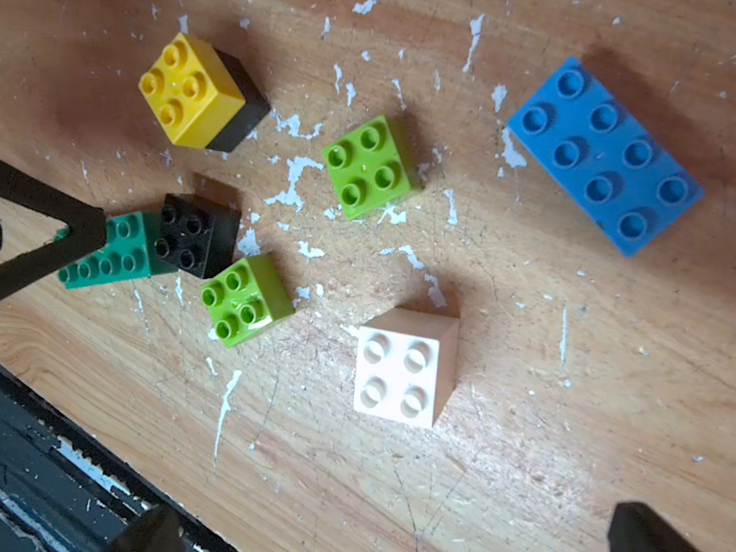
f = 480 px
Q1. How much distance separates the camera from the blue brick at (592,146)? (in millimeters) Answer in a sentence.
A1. From the viewpoint of this photo, the blue brick at (592,146) is 170 millimeters away.

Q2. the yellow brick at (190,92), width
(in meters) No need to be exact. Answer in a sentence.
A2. Edge to edge, the yellow brick at (190,92) spans 0.04 meters.

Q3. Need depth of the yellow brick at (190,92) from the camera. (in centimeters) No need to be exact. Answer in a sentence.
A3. The yellow brick at (190,92) appears at a camera distance of 21 centimeters.

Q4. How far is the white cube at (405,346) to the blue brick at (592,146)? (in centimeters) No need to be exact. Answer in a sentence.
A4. The distance from the white cube at (405,346) to the blue brick at (592,146) is 9 centimeters.

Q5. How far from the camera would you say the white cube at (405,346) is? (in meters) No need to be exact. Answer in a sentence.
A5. The distance from the camera to the white cube at (405,346) is 0.18 meters.

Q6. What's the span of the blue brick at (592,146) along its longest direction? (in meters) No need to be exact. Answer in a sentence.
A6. End to end, the blue brick at (592,146) spans about 0.06 meters.

